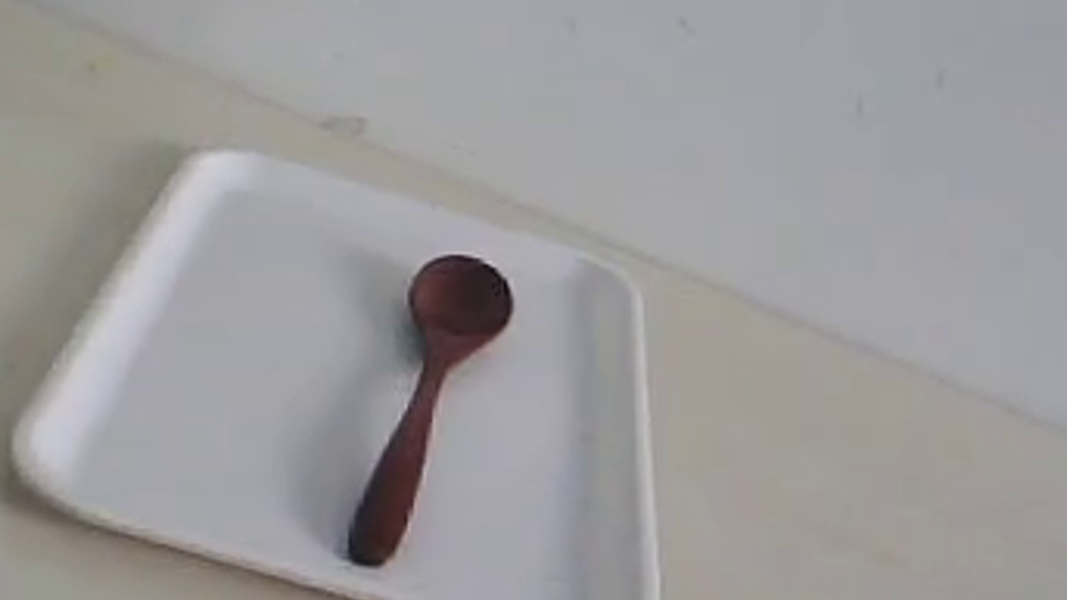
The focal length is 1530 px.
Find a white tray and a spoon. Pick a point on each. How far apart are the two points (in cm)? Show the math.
White tray: at (216, 408), depth ≈ 49.5 cm
Spoon: at (458, 296), depth ≈ 58.0 cm
Difference in the image plane ≈ 8.7 cm
Depth difference = 58.0 − 49.5 = 8.5 cm
Distance = √(difference in the image plane² + depth difference²) = √(8.7² + 8.5²) = 12.2 cm
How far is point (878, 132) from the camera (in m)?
0.639
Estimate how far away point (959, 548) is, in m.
0.567
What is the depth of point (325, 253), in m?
0.607
